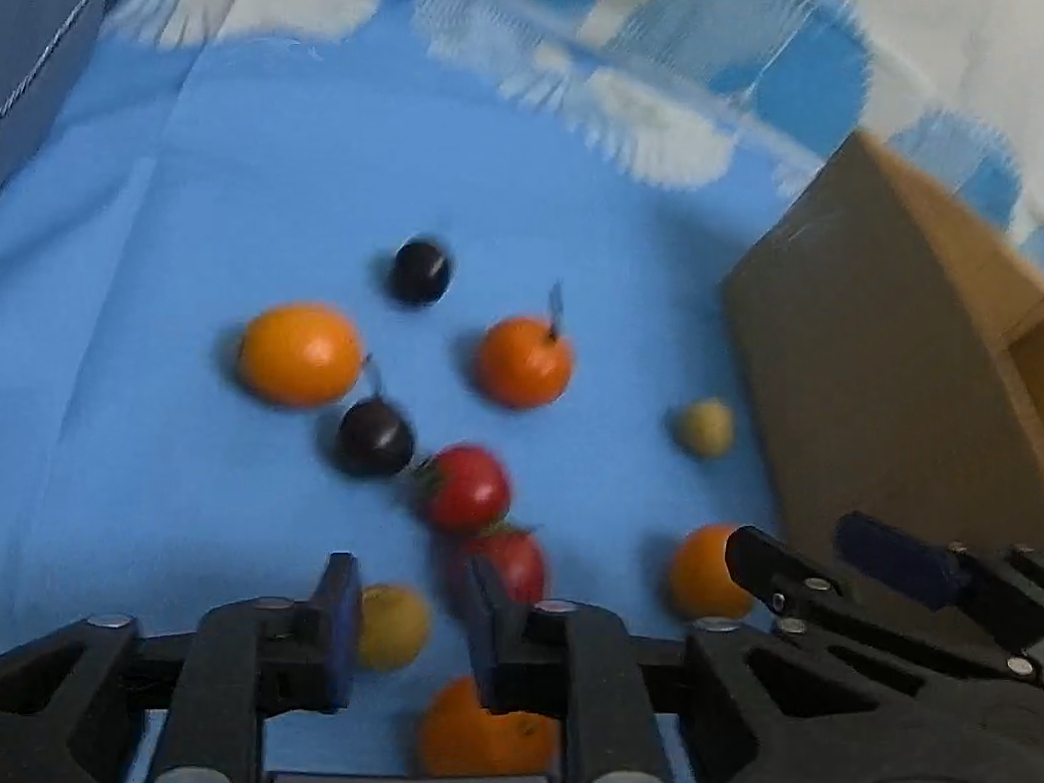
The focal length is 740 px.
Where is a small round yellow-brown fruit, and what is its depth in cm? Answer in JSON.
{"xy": [394, 632], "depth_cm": 20.5}
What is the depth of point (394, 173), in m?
0.356
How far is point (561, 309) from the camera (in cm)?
35.3
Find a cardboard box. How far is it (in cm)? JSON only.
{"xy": [925, 385], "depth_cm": 26.1}
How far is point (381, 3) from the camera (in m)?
0.472
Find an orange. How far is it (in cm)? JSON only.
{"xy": [299, 353], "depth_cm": 24.3}
